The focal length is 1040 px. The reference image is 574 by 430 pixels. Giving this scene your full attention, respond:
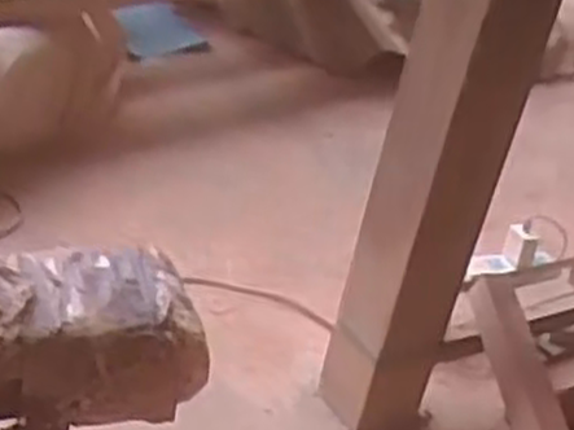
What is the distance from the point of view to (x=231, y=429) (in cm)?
130.9

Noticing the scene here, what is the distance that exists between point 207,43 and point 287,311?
0.861 metres

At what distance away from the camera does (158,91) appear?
6.700ft

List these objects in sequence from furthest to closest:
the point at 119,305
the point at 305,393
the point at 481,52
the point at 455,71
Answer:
the point at 305,393 > the point at 455,71 > the point at 481,52 > the point at 119,305

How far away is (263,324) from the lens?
4.981 ft

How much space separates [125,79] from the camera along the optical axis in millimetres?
1976

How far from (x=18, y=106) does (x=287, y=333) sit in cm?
56.1

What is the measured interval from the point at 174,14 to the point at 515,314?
3.594 ft

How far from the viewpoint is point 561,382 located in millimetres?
1418

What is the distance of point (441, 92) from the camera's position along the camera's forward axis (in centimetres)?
129.0

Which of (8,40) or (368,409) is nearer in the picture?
(368,409)

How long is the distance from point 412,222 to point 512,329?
213 millimetres

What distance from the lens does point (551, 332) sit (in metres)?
1.480

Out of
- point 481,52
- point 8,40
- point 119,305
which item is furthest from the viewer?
point 8,40

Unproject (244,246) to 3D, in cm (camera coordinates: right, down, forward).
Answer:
(-7.0, 5.2, 169.5)

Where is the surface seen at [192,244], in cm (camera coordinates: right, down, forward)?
(-15.4, 4.8, 168.4)

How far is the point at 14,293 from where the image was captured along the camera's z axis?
57.0 cm

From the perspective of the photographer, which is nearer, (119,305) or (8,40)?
(119,305)

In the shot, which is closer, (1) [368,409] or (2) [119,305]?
(2) [119,305]

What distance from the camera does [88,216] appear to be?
1.696m

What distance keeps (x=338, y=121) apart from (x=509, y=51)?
112.8cm

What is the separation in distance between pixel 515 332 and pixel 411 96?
1.015 ft

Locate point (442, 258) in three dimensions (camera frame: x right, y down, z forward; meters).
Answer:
(0.190, 0.054, 1.305)
